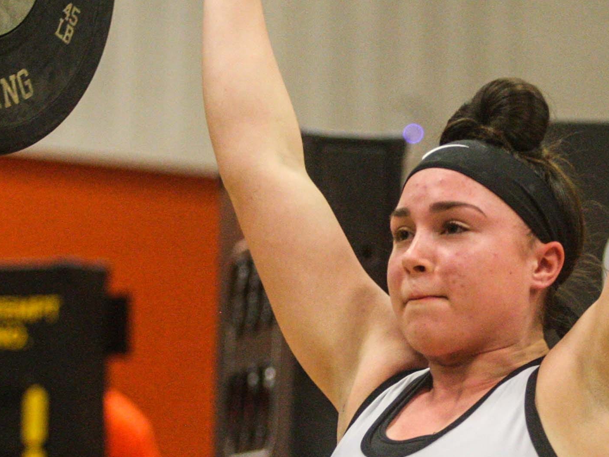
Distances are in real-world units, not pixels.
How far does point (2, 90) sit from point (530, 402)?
4.55 ft

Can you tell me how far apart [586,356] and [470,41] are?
13.3 metres

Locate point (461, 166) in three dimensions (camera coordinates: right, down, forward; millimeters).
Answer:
(167, -66, 3801)

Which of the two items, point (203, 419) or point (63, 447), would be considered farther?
point (203, 419)

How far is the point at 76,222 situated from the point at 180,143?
0.77 m

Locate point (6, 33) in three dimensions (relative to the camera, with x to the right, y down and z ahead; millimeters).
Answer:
(-398, -260, 4832)

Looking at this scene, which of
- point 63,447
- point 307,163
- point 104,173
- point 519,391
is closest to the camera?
point 519,391

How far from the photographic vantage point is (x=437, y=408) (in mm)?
3740

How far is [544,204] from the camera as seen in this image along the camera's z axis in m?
3.87

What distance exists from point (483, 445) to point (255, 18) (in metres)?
0.94

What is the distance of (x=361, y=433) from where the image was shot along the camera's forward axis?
375 centimetres

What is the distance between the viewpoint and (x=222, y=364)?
6.27 meters

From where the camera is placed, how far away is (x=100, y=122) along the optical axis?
14509 mm

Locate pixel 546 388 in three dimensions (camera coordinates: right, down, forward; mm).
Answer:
(243, 161, 3603)

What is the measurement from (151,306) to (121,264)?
333mm

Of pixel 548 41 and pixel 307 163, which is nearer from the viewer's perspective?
pixel 307 163

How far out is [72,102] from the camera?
504cm

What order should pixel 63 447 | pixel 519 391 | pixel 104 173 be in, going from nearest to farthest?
pixel 519 391
pixel 63 447
pixel 104 173

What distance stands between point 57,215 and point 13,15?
9494 mm

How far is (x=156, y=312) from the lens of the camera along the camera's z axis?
15.0 m

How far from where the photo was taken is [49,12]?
4963 mm

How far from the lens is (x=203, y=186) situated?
15.3 metres
